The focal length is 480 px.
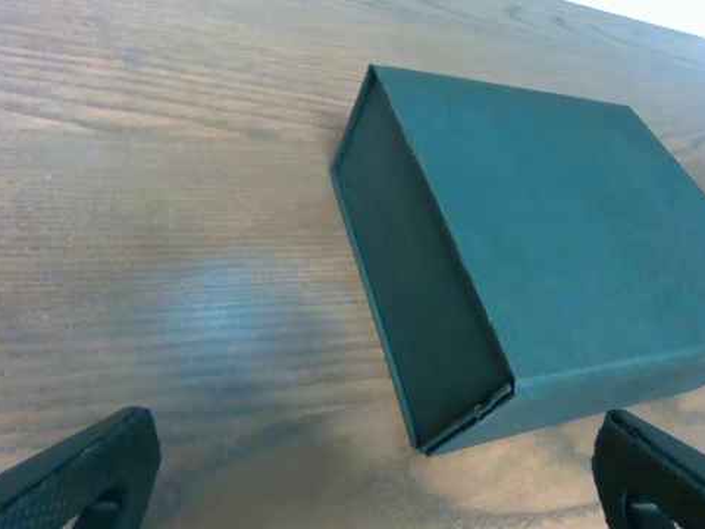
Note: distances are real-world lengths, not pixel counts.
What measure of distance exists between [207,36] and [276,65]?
54mm

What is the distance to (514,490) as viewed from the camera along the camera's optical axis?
22.4 centimetres

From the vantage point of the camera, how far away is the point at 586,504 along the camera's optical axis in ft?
0.756

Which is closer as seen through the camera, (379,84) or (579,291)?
(579,291)

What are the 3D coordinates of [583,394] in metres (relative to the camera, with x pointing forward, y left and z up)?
(0.192, -0.096, -0.054)

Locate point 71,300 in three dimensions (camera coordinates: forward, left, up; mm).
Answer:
(213, 123, -16)

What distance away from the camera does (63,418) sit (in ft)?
0.608

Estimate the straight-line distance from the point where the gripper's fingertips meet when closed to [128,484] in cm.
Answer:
4.5

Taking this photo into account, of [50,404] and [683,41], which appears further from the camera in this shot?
[683,41]

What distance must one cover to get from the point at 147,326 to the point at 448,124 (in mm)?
172

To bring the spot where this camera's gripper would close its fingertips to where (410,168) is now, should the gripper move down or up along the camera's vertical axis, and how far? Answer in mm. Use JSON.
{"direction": "up", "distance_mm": 78}

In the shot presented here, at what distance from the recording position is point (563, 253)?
0.673 feet

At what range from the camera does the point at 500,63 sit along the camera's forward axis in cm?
49.5

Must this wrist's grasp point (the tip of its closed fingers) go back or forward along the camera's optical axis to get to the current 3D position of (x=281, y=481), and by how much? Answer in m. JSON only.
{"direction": "forward", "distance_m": 0.100}

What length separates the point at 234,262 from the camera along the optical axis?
250 millimetres

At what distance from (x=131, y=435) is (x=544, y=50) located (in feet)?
2.001

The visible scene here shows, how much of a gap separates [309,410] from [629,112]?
0.286 meters

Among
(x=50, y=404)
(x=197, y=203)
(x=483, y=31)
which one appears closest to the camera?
(x=50, y=404)

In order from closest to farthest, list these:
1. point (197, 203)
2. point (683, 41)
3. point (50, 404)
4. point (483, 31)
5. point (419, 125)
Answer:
point (50, 404) < point (419, 125) < point (197, 203) < point (483, 31) < point (683, 41)

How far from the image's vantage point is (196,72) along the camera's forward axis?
328mm

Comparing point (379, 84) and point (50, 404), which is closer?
point (50, 404)

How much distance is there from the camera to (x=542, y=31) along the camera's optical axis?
23.23 inches

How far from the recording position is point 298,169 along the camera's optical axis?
0.305 m

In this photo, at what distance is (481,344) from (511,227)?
5.9 cm

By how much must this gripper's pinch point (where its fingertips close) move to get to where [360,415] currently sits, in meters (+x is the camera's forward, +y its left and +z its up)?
(0.127, -0.001, -0.036)

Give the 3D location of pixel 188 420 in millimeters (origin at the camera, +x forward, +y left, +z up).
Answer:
(198, 67, -64)

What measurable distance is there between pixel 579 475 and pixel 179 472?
0.193m
